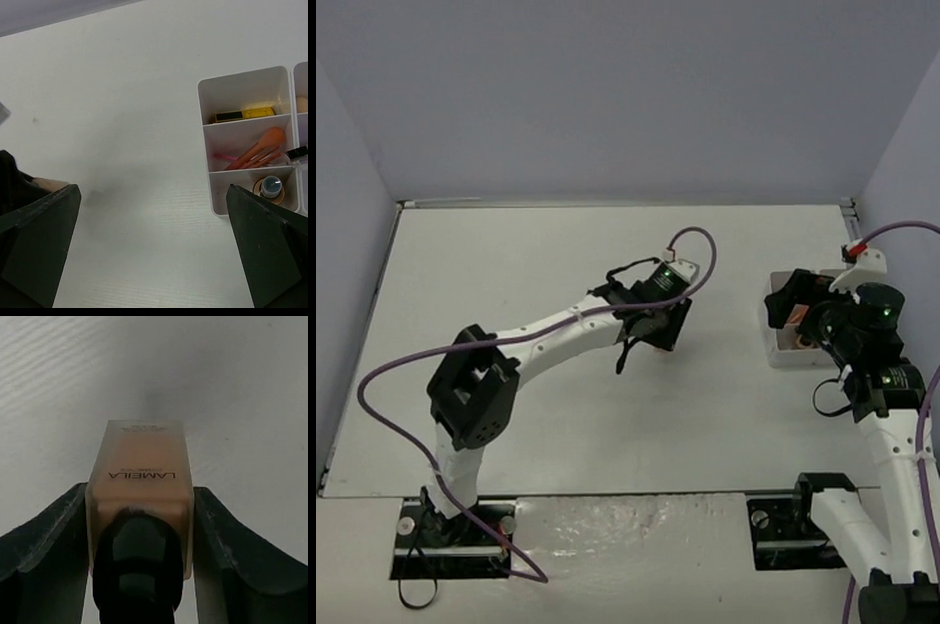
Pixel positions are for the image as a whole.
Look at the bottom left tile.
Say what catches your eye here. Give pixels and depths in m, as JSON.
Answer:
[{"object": "dark cap", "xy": [136, 587], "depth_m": 0.099}, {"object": "tan bottle", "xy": [139, 476], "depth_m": 0.133}]

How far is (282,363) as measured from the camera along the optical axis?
214 millimetres

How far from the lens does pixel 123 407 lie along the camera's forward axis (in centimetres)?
21.5

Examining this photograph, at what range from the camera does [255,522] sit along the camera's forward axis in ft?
0.790

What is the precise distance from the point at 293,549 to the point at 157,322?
5.78 inches

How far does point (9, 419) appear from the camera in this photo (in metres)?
0.212

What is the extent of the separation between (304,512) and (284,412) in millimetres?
60

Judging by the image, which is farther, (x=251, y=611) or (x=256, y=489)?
(x=256, y=489)

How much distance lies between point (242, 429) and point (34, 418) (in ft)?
0.346

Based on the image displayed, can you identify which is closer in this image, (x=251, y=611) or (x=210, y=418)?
(x=251, y=611)

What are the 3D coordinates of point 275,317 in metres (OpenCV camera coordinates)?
(0.060, -0.075, 0.206)

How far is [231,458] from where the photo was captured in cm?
22.8

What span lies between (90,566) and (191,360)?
0.391 feet

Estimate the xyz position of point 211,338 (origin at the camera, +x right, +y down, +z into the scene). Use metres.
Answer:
(0.028, -0.064, 0.207)

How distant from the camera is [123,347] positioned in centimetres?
20.5

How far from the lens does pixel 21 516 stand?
22.8 centimetres

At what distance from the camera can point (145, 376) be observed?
0.690ft
